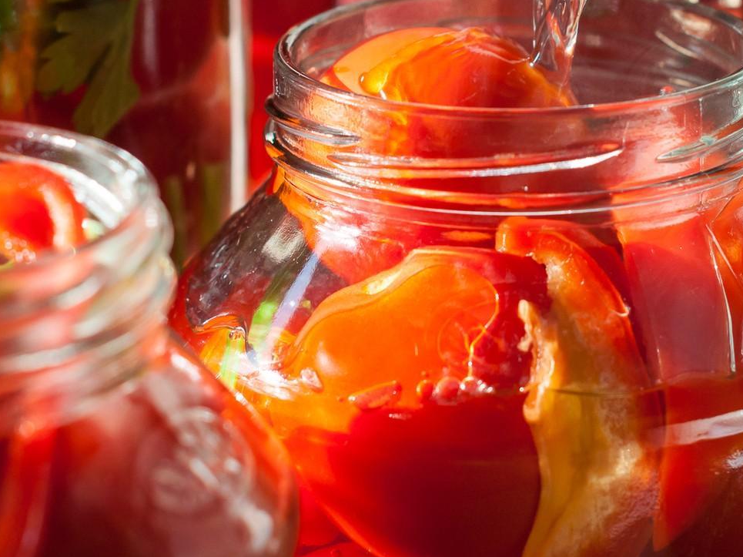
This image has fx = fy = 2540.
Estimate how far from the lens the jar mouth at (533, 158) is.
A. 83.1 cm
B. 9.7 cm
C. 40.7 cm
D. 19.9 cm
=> C
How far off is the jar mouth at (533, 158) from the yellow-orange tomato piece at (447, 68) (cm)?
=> 2.8 cm
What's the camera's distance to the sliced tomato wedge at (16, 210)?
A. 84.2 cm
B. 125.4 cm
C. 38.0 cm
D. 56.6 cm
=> C
